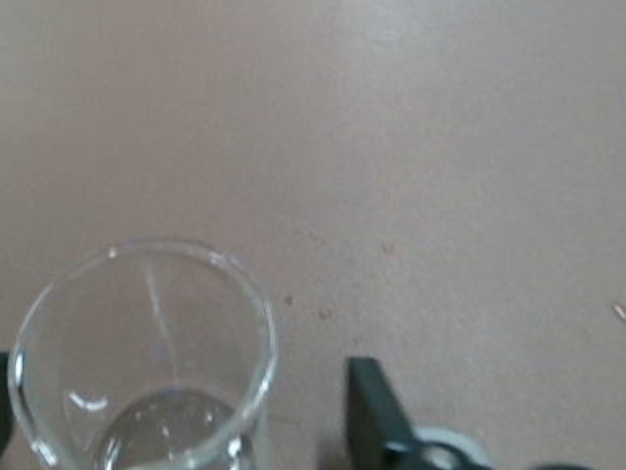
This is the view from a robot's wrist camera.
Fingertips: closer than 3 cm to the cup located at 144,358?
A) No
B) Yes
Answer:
B) Yes
